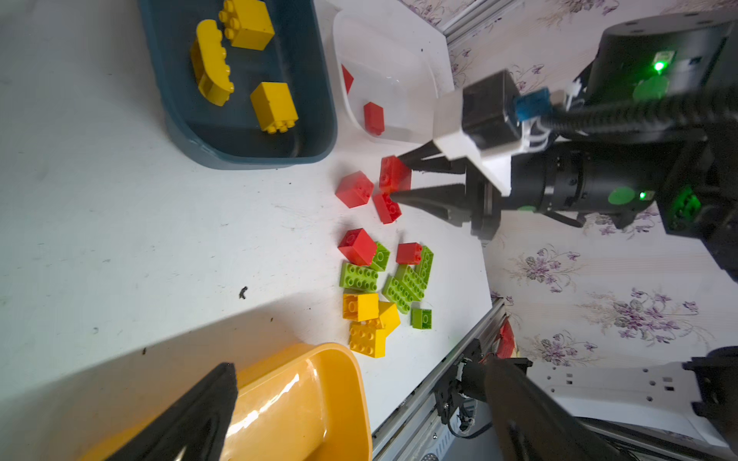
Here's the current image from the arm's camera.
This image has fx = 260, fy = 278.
How does the arm need to move the fingertips, in the gripper frame, to reach the dark teal tray seen at column 219, row 136? -> 0.150m left; 0.046m up; 0.214m forward
Tell me the gap between the fingertips and the red lego seen at column 357, row 245. -> around 0.253m
How far do the arm's fingertips sit from the lime green brick seen at column 357, row 277? -> around 0.274m
